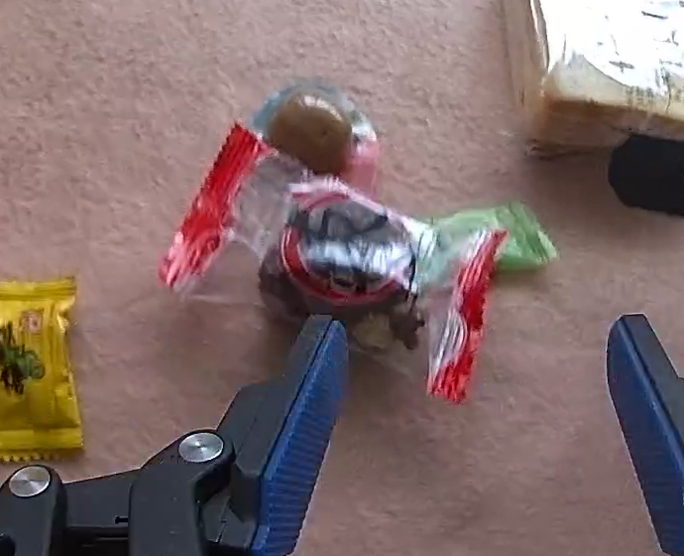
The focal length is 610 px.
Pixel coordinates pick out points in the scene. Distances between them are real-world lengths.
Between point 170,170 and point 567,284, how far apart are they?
130 mm

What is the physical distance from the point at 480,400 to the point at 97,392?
4.09 inches

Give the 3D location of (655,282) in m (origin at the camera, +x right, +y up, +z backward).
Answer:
(0.107, -0.004, -0.190)

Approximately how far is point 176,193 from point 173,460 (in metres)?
0.111

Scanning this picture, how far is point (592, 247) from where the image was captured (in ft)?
0.635

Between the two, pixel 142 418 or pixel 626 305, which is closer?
pixel 142 418

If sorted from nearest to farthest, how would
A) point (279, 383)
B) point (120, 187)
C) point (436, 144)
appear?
point (279, 383) < point (120, 187) < point (436, 144)

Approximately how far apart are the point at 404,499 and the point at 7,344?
0.359 ft

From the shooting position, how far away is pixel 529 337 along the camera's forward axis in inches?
6.92

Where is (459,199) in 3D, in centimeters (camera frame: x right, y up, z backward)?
(3.8, 2.6, -19.5)

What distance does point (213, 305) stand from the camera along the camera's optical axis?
0.166 metres

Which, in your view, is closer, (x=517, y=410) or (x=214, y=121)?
(x=517, y=410)

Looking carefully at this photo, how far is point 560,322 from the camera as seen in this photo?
0.179 m

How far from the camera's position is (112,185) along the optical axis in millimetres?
178

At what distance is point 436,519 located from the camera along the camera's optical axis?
0.150 metres

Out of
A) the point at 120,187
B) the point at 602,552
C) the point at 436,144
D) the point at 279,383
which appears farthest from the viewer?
the point at 436,144

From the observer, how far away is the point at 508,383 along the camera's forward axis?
16.9 cm

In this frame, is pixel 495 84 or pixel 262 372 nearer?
pixel 262 372

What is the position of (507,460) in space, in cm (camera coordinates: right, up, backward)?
(4.3, -5.1, -15.9)

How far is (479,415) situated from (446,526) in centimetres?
3.3

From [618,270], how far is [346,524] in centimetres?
12.1

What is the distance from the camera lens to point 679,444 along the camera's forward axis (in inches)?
2.93

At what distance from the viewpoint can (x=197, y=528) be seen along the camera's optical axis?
0.073 metres
